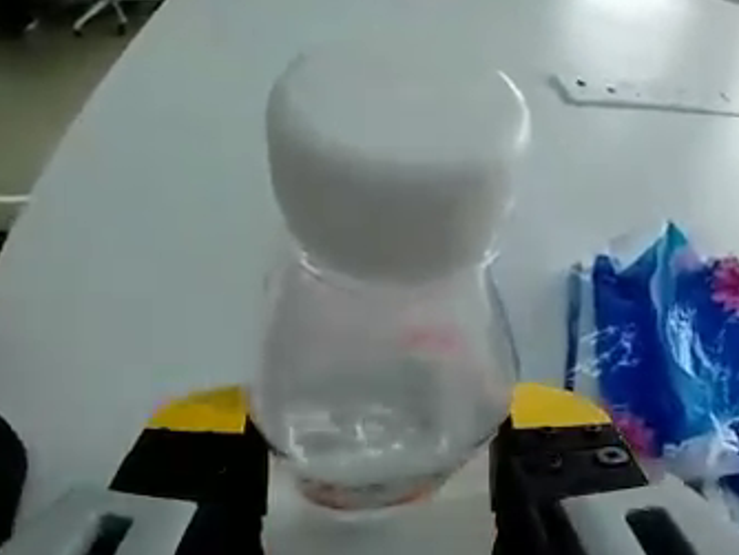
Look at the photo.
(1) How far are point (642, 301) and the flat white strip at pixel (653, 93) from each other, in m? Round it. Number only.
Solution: 0.32
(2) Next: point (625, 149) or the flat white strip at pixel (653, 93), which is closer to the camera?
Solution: point (625, 149)
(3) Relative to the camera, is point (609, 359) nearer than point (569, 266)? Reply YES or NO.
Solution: YES
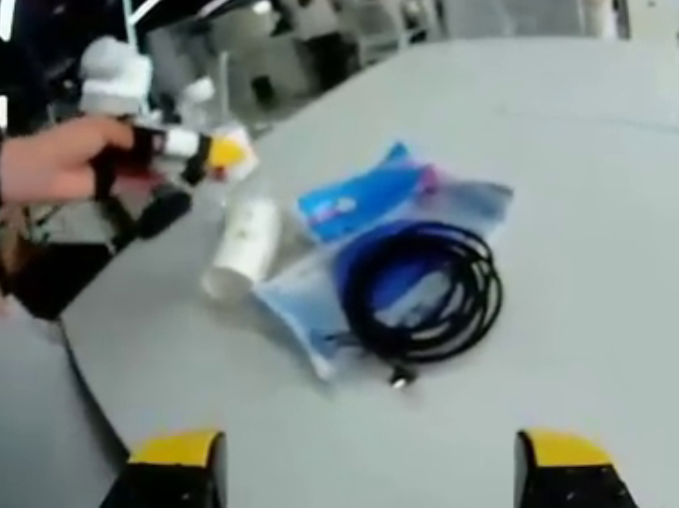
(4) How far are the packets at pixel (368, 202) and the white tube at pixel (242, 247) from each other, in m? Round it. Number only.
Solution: 0.12
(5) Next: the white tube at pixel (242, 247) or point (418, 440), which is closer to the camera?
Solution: point (418, 440)
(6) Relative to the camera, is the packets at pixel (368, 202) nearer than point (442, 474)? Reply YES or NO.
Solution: NO
